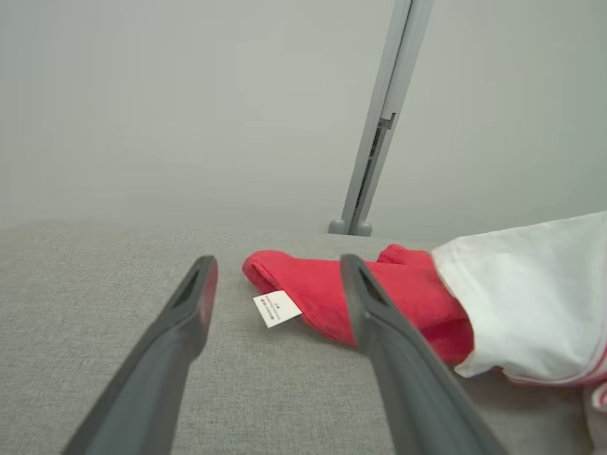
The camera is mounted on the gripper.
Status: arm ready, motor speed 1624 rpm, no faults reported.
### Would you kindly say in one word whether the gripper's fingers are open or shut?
Open

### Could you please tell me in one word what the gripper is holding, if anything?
Nothing

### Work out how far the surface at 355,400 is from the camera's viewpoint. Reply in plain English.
The surface at 355,400 is at a depth of 0.21 m.

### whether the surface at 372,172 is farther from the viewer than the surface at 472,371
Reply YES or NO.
YES

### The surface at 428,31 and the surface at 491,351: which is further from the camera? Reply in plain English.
When the surface at 428,31 and the surface at 491,351 are compared by camera distance, the farther is the surface at 428,31.

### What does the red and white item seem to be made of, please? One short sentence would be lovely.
It seems to be made of soft fabric.

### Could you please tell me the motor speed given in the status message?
1624 rpm

